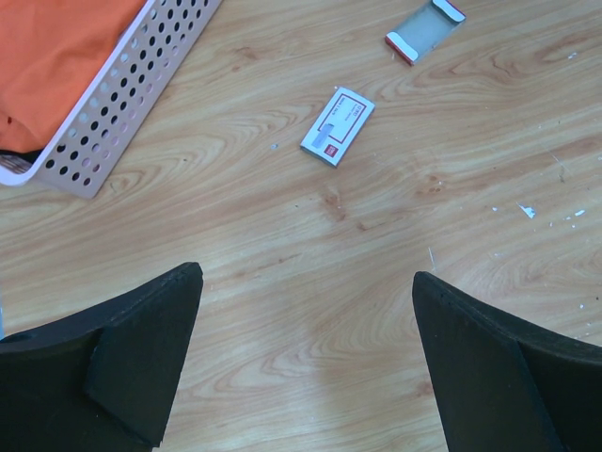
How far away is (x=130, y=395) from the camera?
3.65 inches

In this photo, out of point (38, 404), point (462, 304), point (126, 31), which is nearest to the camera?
point (38, 404)

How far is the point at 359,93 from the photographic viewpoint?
1.152ft

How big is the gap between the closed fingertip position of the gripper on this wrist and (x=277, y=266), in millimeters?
177

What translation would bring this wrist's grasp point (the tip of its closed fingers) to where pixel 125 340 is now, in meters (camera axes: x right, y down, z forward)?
(-0.044, 0.009, -0.060)

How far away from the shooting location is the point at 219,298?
32.3cm

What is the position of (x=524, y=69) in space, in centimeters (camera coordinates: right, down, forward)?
(20.5, -15.1, 34.2)

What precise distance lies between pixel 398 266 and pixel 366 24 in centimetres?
24.3

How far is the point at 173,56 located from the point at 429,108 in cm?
25.0

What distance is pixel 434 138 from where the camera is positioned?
0.34 metres

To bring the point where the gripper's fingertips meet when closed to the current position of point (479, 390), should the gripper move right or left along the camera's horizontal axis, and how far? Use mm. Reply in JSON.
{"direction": "right", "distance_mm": 43}

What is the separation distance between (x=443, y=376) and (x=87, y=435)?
0.314ft

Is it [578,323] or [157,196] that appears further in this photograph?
[157,196]

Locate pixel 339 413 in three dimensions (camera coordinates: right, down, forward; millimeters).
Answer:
(26, 149, 295)

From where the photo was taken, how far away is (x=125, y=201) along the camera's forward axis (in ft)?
1.15

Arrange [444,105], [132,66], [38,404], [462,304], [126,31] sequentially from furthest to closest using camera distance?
[444,105], [132,66], [126,31], [462,304], [38,404]

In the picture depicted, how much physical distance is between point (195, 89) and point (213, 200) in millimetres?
118

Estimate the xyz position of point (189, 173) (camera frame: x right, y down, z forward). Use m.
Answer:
(-0.112, -0.053, 0.349)

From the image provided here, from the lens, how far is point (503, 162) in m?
0.33

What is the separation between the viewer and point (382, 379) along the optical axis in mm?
298

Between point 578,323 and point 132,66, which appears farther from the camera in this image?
point 132,66

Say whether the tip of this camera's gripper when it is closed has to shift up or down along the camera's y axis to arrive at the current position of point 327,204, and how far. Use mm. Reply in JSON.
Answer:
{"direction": "up", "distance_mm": 41}

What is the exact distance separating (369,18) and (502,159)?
19.2cm

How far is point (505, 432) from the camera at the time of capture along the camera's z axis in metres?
0.08

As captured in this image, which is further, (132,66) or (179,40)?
(179,40)

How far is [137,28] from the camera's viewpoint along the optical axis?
0.29 metres

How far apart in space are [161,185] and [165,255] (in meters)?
0.07
